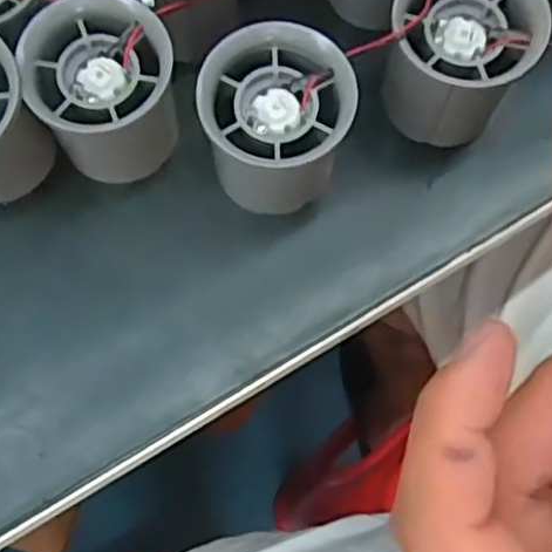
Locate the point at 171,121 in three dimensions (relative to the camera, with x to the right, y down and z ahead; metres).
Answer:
(-0.044, -0.066, 0.315)

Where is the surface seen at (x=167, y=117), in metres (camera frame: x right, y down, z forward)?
(-0.046, -0.067, 0.314)

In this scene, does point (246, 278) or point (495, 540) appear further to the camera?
point (246, 278)

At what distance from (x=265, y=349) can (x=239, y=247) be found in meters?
0.046

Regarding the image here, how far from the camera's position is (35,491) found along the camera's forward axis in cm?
27.3

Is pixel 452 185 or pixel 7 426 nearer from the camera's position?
pixel 7 426

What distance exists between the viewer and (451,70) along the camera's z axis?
0.917ft

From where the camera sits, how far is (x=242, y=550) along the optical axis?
1.621 ft

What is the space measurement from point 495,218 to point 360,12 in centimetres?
10.6

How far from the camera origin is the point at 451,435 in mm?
138

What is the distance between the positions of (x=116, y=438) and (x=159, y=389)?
25 mm

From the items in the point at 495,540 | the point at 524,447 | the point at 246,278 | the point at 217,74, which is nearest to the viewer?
the point at 495,540

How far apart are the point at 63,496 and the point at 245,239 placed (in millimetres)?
126

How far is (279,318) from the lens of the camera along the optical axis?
0.975ft

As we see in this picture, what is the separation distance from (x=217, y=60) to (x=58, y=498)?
0.174 meters

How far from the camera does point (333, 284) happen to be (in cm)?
30.4

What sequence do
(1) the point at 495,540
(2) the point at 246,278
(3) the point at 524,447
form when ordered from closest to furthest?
(1) the point at 495,540 → (3) the point at 524,447 → (2) the point at 246,278

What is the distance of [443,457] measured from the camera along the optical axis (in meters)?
0.137

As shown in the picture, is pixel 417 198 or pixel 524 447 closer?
pixel 524 447

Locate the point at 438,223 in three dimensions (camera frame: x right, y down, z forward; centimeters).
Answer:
(6.8, -2.2, 31.3)

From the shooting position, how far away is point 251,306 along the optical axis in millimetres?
299

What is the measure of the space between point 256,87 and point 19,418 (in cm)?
15.7

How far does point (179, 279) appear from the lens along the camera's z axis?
301mm
